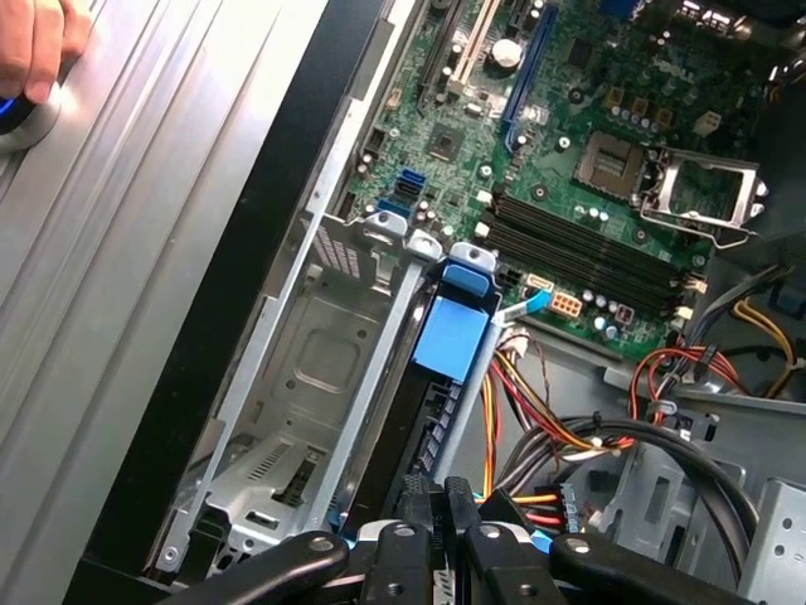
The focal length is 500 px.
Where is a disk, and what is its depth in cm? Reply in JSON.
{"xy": [435, 403], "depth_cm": 18.7}
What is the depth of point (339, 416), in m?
0.332
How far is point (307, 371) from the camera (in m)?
0.335
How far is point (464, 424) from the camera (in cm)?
19.2
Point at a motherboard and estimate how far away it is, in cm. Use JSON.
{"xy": [592, 151], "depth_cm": 34.4}
